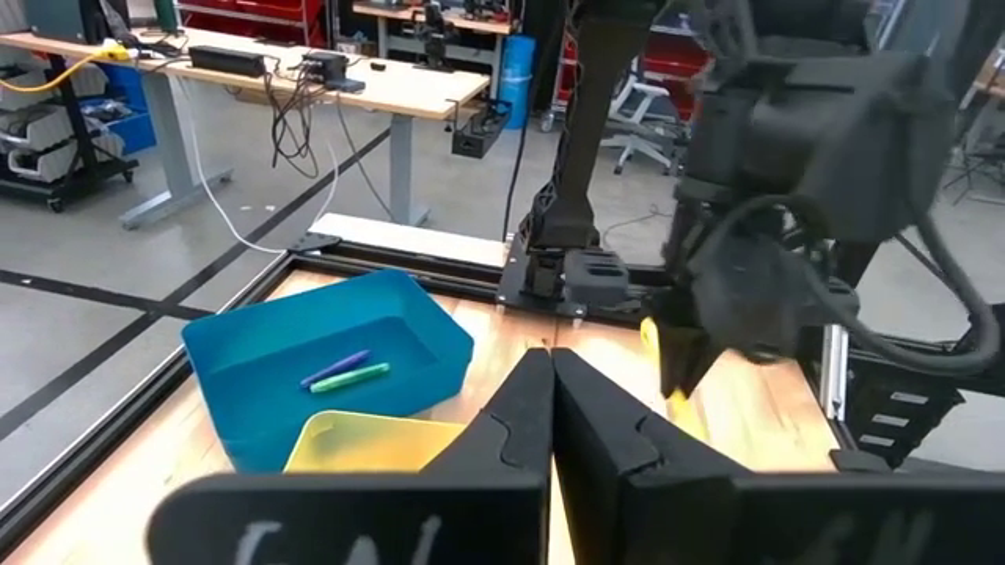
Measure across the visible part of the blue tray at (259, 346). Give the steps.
Physical size ≈ 27.0 cm
Opposite edges: (207, 407), (451, 320)
Size in the image = √((451 - 207)² + (407 - 320)²) = 259 px
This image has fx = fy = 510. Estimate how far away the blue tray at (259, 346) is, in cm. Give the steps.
Depth = focal length × physical size / size in the image = 510 × 27.0 / 259 = 53.2 cm
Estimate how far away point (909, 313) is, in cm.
253.9
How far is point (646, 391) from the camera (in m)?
0.613
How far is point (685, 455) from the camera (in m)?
0.062
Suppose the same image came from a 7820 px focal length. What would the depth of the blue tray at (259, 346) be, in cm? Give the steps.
Depth = focal length × physical size / size in the image = 7820 × 27.0 / 259 = 815.2 cm
